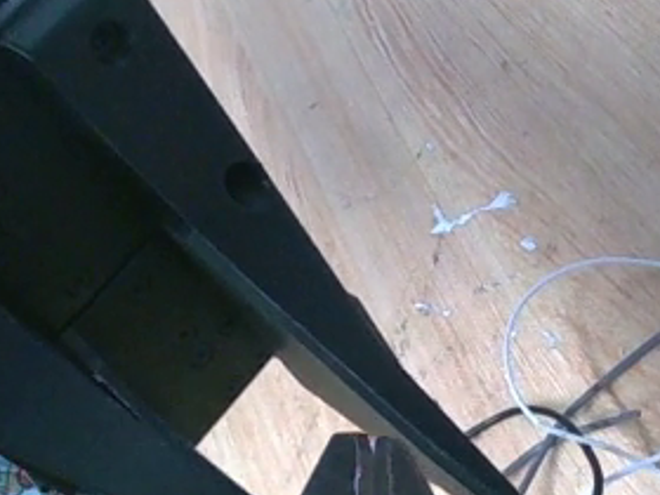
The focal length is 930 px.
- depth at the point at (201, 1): 60.3 cm
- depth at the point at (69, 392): 15.7 cm
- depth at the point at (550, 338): 31.4 cm
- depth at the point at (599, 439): 28.5 cm
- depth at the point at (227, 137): 16.7 cm
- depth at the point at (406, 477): 11.9 cm
